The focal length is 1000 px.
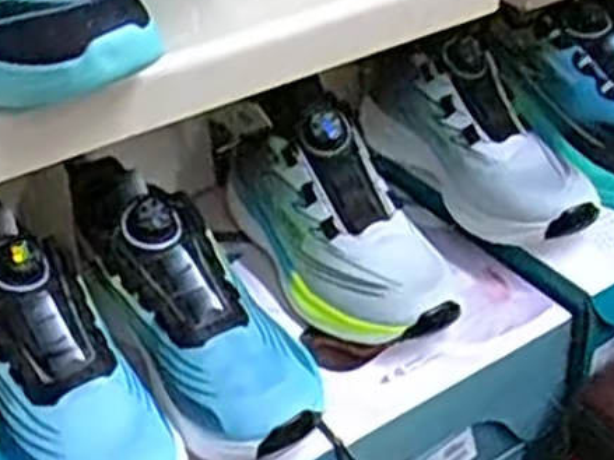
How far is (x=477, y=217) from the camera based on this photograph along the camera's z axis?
771 millimetres

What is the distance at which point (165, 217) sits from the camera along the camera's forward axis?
0.67 m

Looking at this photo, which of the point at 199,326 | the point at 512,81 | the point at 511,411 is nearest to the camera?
the point at 199,326

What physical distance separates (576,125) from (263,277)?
28.7 cm

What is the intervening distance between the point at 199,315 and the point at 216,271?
0.04 meters

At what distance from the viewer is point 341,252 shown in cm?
71.1

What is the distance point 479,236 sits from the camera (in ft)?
2.57

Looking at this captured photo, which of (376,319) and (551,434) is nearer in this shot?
(376,319)

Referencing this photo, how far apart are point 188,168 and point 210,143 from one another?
29 mm

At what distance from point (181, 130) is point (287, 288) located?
18.5 centimetres

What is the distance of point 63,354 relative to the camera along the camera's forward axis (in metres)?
0.61

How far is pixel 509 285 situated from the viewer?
2.462 ft

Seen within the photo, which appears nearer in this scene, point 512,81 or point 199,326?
point 199,326

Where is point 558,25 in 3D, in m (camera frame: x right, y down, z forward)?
(0.208, -0.168, 0.819)

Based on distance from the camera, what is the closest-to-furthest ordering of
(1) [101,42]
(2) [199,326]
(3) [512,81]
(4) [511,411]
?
(1) [101,42], (2) [199,326], (4) [511,411], (3) [512,81]

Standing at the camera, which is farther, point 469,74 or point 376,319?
point 469,74

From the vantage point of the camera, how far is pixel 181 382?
24.73 inches

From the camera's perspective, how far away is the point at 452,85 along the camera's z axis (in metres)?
0.77

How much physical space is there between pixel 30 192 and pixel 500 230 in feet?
1.20

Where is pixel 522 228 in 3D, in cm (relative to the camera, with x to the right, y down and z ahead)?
(15.9, -0.1, 73.8)

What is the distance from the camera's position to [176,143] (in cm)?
85.5

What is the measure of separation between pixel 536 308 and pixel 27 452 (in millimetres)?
368

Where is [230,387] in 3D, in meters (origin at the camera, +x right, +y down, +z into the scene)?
(-0.046, 0.095, 0.606)
